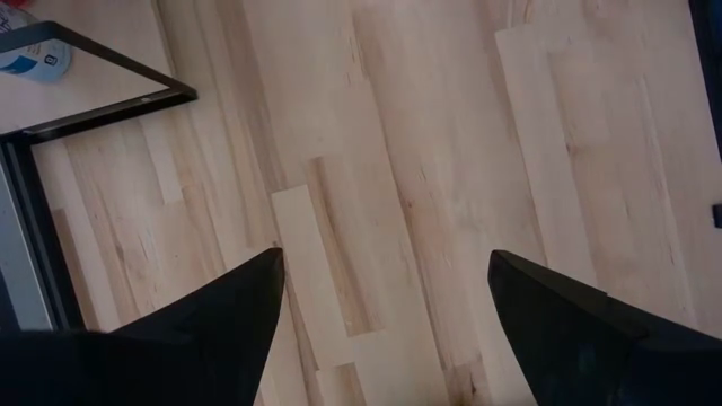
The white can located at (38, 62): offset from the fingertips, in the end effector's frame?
It's 11.8 inches left, 2.6 inches up and 9.8 inches forward in the gripper's frame.
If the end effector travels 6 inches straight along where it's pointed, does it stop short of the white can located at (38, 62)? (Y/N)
Y
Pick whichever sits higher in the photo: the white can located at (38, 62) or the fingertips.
In the photo, the white can located at (38, 62) appears higher than the fingertips.
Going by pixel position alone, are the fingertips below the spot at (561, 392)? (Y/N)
N.
